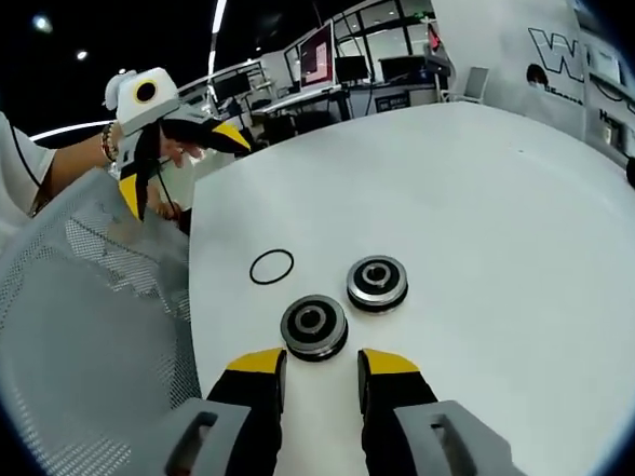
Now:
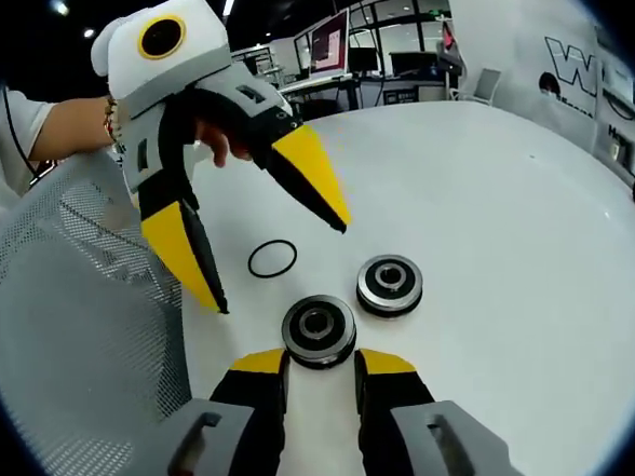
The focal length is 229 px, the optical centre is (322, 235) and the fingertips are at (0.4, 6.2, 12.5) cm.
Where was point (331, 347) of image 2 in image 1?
[324, 339]
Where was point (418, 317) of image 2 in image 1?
[406, 310]
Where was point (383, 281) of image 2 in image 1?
[370, 279]
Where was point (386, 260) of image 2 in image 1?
[372, 261]
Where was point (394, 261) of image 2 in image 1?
[380, 261]
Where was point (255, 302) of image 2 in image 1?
[256, 306]
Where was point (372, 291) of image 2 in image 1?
[360, 289]
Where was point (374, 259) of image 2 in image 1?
[361, 260]
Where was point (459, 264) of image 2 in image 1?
[444, 261]
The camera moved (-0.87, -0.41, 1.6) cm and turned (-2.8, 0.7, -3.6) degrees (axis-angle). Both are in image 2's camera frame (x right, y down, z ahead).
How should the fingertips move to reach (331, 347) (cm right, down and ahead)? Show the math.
In image 1: (324, 339)
Lens distortion: small
With the camera's turn undone = (324, 339) rotated by (2.8, -0.7, 3.6) degrees = (315, 326)
Shift in y = 326 − 347 = -21 px
Pixels from centre = 326 − 235 = 91 px
Depth = (focal length × move down − pixels from centre × move ahead) ÷ shift = (229 × (-0.41) − 91 × 1.6) ÷ (-21) = (-93.89 − 145.6) ÷ (-21) = -239.49 ÷ (-21) = 11.4 cm
Right of the camera ≈ 0.5 cm
Down from the camera ≈ 6.1 cm
From the fingertips = (right, down, depth) − fingertips = (0.5, 6.1, 11.4) − (0.4, 6.2, 12.5) = (0.1, -0.1, -1.1) cm
Would the fingertips close on that exact spot? yes
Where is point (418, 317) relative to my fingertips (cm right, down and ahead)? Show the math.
In image 1: (406, 310)
Lens distortion: too large to triangulate
Estimated depth ≈ 13.2 cm
Right of the camera ≈ 6.2 cm
Down from the camera ≈ 5.3 cm
From the fingertips = (right, down, depth) − fingertips = (6.2, 5.3, 13.2) − (0.4, 6.2, 12.5) = (5.8, -0.9, 0.7) cm
Would the fingertips close on that exact spot? no
